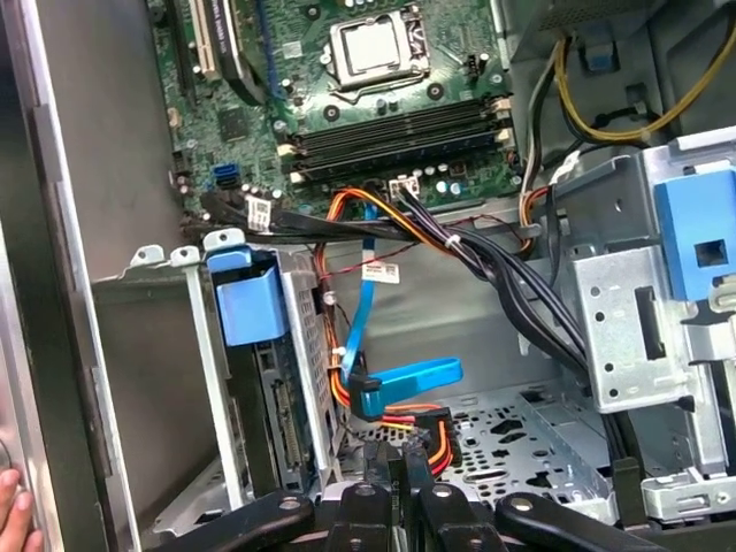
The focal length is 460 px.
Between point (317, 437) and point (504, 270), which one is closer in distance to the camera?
point (317, 437)

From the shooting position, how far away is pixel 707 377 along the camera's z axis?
0.571 feet

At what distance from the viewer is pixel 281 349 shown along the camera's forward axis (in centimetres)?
19.7

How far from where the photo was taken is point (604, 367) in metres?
0.175

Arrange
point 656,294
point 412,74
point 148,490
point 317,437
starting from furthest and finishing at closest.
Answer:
point 412,74 > point 148,490 > point 317,437 > point 656,294

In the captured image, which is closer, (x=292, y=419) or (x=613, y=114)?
(x=292, y=419)

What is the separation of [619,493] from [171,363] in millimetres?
244

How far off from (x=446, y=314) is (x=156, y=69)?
28.3 cm

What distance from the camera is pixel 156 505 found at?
0.227 meters

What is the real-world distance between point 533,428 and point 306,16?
320mm

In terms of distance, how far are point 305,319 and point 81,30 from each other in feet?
0.680

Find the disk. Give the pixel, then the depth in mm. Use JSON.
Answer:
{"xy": [262, 414], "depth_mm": 194}

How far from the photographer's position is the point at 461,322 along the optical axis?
1.117ft

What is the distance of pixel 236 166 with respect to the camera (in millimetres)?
324

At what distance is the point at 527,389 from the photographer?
335mm

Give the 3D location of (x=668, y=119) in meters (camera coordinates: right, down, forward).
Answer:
(0.174, -0.094, 0.259)

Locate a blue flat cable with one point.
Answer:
(404, 380)

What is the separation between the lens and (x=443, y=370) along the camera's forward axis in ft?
0.727

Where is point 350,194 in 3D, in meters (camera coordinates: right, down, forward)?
(-0.011, -0.057, 0.296)
